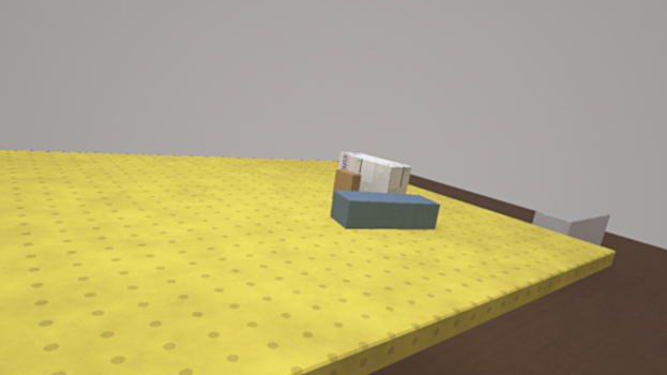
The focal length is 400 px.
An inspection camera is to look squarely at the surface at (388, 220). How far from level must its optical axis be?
0 degrees
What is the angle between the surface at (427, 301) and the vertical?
90 degrees
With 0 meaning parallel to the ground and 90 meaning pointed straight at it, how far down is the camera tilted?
12 degrees
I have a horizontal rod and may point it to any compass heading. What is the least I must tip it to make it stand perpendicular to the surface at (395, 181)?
0 degrees
